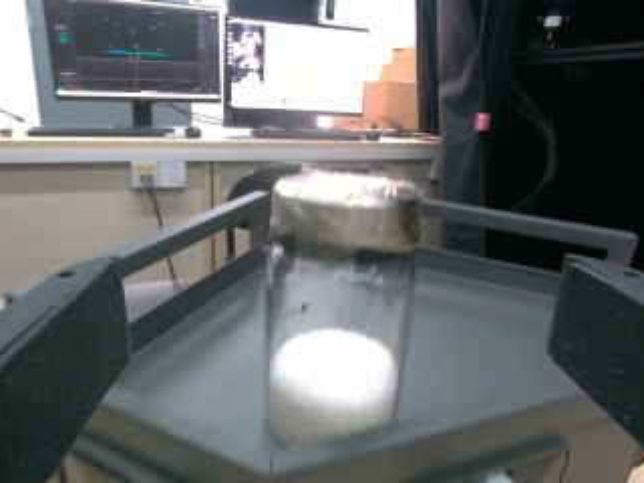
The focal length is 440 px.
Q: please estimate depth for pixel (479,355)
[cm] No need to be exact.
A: 27 centimetres.
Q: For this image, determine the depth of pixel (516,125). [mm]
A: 1499 millimetres.
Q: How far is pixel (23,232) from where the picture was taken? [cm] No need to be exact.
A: 128 centimetres.
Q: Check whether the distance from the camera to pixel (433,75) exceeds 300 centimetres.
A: No.
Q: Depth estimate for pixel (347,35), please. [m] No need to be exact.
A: 1.81 metres.
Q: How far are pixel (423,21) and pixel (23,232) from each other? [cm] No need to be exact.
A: 164 centimetres.
